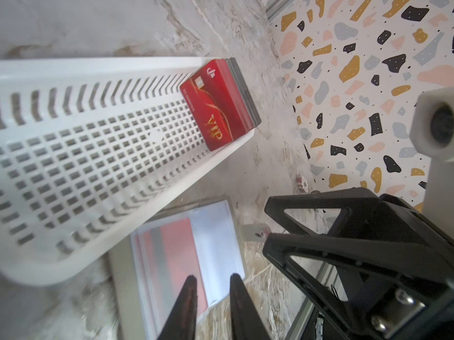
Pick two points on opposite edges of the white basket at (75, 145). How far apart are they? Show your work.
Actual size ~ 12.0 cm
Edge pixels: (96, 58), (101, 255)
Size in pixels = sqrt((101 - 96)**2 + (255 - 58)**2) = 197 px
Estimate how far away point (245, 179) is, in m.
0.303
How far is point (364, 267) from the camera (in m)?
0.101
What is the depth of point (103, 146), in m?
0.158
